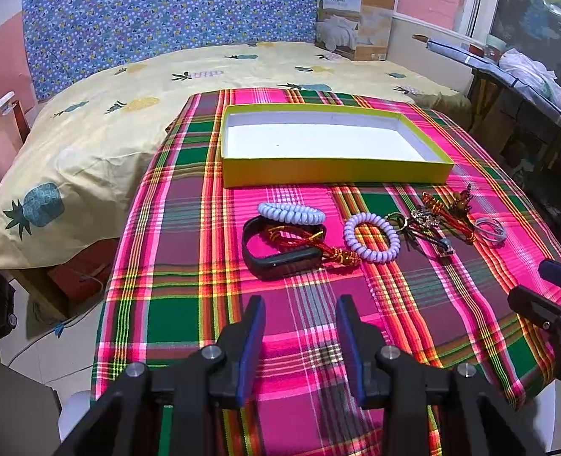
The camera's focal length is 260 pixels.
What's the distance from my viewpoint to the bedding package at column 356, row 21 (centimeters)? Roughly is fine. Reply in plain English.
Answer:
Relative to the camera, the bedding package at column 356, row 21 sits at a depth of 106 cm.
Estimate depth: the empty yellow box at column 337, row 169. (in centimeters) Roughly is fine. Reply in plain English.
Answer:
The empty yellow box at column 337, row 169 has a depth from the camera of 25 cm.
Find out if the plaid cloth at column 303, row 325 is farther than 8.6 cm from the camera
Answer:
Yes.
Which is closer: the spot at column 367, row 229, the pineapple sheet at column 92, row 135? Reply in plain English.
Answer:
Between the spot at column 367, row 229 and the pineapple sheet at column 92, row 135, the one that comes first in depth is the spot at column 367, row 229.
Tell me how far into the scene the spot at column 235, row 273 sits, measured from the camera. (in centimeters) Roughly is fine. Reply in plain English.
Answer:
The camera is separated from the spot at column 235, row 273 by 19 cm.
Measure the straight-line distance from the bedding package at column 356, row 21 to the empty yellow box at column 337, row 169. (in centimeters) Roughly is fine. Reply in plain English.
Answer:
distance from the bedding package at column 356, row 21 to the empty yellow box at column 337, row 169 is roughly 140 cm
